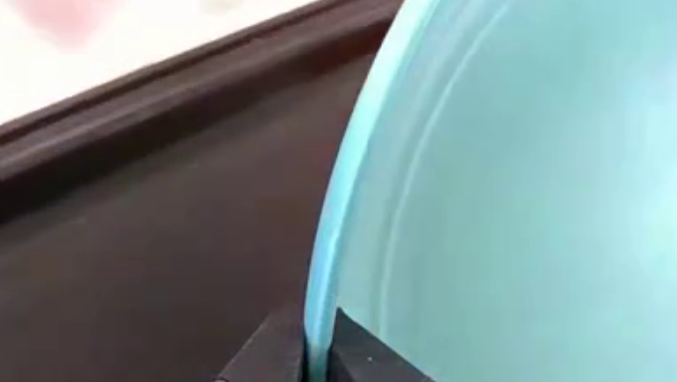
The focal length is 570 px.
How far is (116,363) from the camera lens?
0.255 metres

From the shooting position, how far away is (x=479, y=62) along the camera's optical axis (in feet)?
0.392

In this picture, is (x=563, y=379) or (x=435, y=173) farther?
(x=563, y=379)

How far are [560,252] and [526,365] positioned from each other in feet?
0.095

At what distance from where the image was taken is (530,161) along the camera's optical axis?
134 mm

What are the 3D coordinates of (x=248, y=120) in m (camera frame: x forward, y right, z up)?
(0.344, -0.055, 0.042)

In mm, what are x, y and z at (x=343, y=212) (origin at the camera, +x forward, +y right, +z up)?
(89, 0, -3)

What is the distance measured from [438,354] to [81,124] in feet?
0.734

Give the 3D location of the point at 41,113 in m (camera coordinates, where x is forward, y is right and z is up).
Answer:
(0.272, -0.150, 0.040)

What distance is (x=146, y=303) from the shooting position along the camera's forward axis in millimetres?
273

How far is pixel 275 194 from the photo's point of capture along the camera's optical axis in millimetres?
330

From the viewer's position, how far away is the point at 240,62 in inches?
13.04

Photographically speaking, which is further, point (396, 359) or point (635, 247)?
point (635, 247)

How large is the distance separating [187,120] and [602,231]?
22.8cm

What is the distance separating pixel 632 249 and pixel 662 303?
0.068 feet

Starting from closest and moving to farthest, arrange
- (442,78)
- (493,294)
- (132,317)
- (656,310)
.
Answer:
(442,78) < (493,294) < (656,310) < (132,317)

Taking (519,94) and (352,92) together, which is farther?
(352,92)

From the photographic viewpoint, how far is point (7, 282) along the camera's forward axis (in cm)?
24.9

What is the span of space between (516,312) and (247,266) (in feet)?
0.617

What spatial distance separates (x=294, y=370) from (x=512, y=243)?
0.251 ft

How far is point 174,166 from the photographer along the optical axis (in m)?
0.311

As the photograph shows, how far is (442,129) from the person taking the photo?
4.71 inches

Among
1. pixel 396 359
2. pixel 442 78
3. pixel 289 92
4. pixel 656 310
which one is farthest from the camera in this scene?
pixel 289 92
